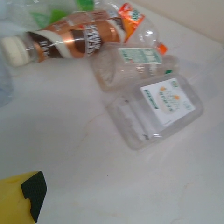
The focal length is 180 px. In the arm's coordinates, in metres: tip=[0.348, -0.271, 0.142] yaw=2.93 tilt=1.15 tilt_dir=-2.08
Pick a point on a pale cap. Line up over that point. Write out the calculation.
Pale cap: pixel (15, 51)
Where the gripper would land: (67, 209)
Error right in the image ≈ -0.095 m
Error up in the image ≈ 0.142 m
Image right, in the arm's axes = (cos(yaw), sin(yaw)) = (cos(2.93), sin(2.93)) = (-0.978, 0.210)
Image up, in the arm's axes = (-sin(yaw), cos(yaw)) = (-0.210, -0.978)
Move = error right × image right + error up × image up = -0.095 × (-0.978, 0.210) + 0.142 × (-0.210, -0.978) = (0.063, -0.159) m
Target = tip + move = (0.348, -0.271) + (0.063, -0.159) = (0.411, -0.430) m
Distance to move = √(0.063² + (-0.159)²) = 0.171 m
Lined up before moving (within 0.02 m)? 0.171 ≥ 0.02, so no
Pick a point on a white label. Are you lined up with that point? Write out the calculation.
White label: pixel (169, 101)
Where the gripper would land: (67, 209)
Error right in the image ≈ 0.101 m
Error up in the image ≈ 0.136 m
Image right, in the arm's axes = (cos(yaw), sin(yaw)) = (cos(2.93), sin(2.93)) = (-0.978, 0.210)
Image up, in the arm's axes = (-sin(yaw), cos(yaw)) = (-0.210, -0.978)
Move = error right × image right + error up × image up = 0.101 × (-0.978, 0.210) + 0.136 × (-0.210, -0.978) = (-0.127, -0.112) m
Target = tip + move = (0.348, -0.271) + (-0.127, -0.112) = (0.221, -0.383) m
Distance to move = √((-0.127)² + (-0.112)²) = 0.169 m
Lined up (within 0.02 m)? 0.169 ≥ 0.02, so no
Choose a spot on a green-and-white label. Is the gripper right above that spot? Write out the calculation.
Green-and-white label: pixel (133, 59)
Where the gripper would land: (67, 209)
Error right in the image ≈ 0.036 m
Error up in the image ≈ 0.180 m
Image right, in the arm's axes = (cos(yaw), sin(yaw)) = (cos(2.93), sin(2.93)) = (-0.978, 0.210)
Image up, in the arm's axes = (-sin(yaw), cos(yaw)) = (-0.210, -0.978)
Move = error right × image right + error up × image up = 0.036 × (-0.978, 0.210) + 0.180 × (-0.210, -0.978) = (-0.073, -0.168) m
Target = tip + move = (0.348, -0.271) + (-0.073, -0.168) = (0.275, -0.439) m
Distance to move = √((-0.073)² + (-0.168)²) = 0.183 m
Lined up (within 0.02 m)? 0.183 ≥ 0.02, so no
